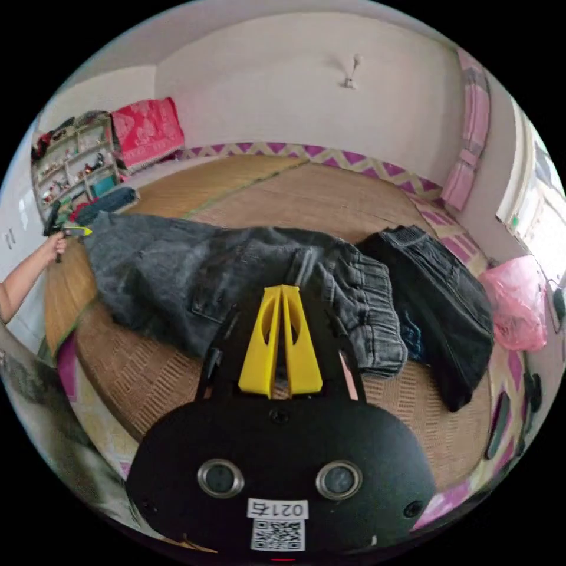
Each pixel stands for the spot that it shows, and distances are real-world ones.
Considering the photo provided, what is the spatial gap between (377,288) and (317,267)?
0.13m

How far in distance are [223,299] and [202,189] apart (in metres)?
0.81

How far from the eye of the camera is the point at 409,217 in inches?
29.25

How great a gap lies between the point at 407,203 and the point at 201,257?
1.37 meters

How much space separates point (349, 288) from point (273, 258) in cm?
16.4

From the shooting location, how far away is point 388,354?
21.2 centimetres

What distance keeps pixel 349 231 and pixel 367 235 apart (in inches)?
2.62

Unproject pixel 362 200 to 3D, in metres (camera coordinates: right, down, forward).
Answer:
(0.432, -0.487, 0.798)

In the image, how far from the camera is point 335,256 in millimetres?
366

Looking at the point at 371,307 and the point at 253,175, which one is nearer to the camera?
the point at 371,307

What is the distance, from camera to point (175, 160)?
203.6cm

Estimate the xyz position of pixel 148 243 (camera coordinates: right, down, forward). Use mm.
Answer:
(-409, -134, 392)

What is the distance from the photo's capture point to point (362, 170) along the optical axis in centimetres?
149.9

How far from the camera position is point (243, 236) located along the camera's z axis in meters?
0.42

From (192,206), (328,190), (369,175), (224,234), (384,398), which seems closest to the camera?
(384,398)

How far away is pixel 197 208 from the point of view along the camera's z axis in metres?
0.59

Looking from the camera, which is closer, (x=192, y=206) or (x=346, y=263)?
(x=346, y=263)

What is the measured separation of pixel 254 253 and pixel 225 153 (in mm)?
2578

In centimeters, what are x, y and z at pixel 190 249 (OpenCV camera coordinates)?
(-24.4, -10.1, 38.8)

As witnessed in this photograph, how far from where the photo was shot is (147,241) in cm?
39.5

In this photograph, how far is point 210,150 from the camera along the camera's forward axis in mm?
1913

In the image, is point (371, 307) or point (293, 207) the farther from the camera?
point (293, 207)

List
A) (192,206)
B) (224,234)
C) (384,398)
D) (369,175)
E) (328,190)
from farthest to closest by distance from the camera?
1. (369,175)
2. (328,190)
3. (192,206)
4. (224,234)
5. (384,398)
